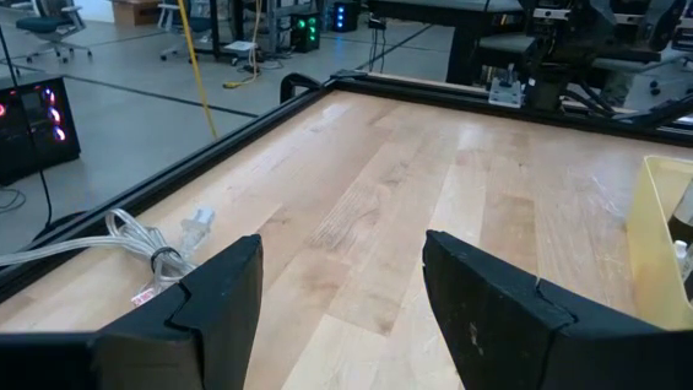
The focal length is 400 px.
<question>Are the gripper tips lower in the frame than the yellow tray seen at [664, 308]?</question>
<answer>No</answer>
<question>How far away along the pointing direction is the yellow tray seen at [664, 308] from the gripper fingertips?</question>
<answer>11.0 centimeters</answer>
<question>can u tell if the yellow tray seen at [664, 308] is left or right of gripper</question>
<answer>Right</answer>
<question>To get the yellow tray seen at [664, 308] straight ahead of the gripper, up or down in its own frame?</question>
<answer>Down</answer>
